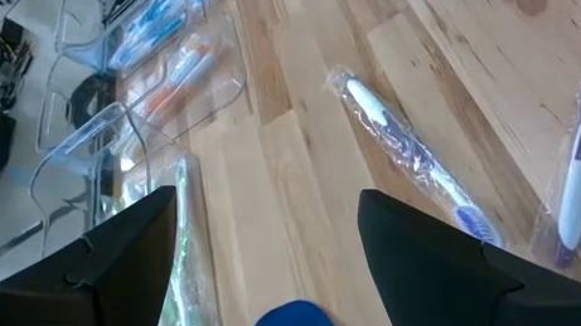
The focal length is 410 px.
lateral correction for the toothbrush at (575, 219) = Right
gripper advance to level with the toothbrush at (575, 219) = 10.5 cm
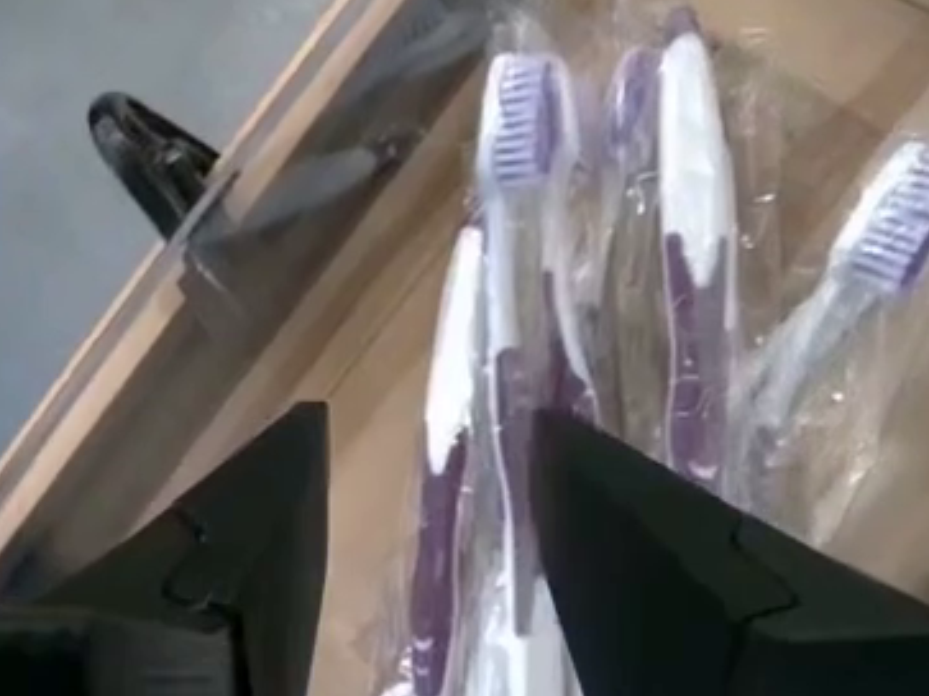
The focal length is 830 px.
lateral correction for the whitish toothbrush at (523, 98) = Right
gripper advance to level with the whitish toothbrush at (523, 98) = 10.1 cm
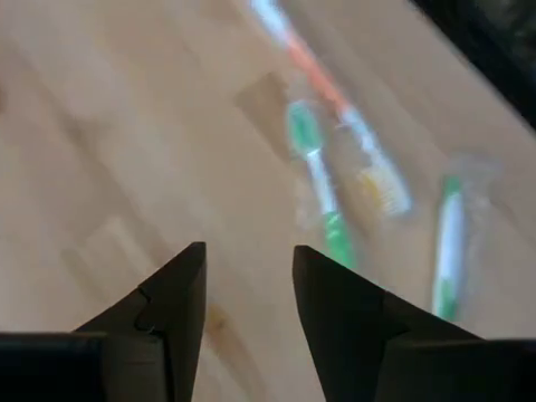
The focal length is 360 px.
lateral correction for the toothbrush at (303, 123) = Right
gripper advance to level with the toothbrush at (303, 123) = 12.9 cm
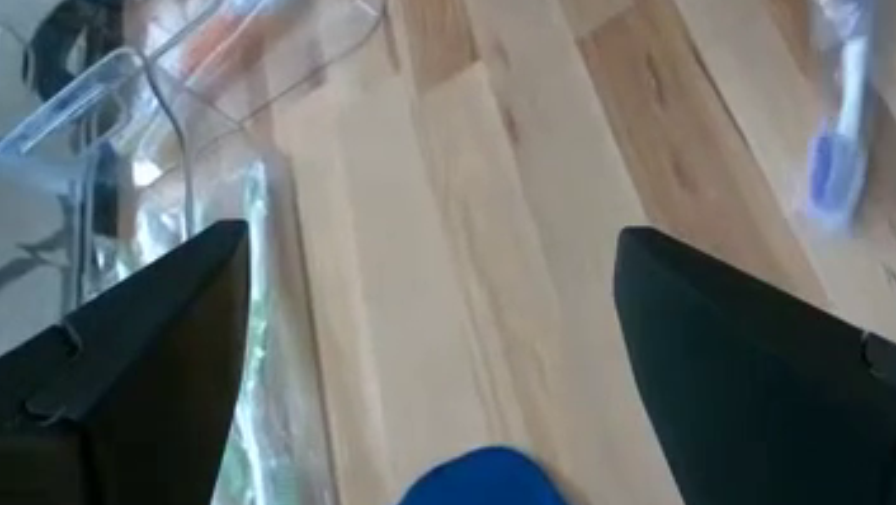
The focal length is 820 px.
lateral correction for the toothbrush at (836, 163) = Right
gripper advance to level with the toothbrush at (836, 163) = 16.1 cm
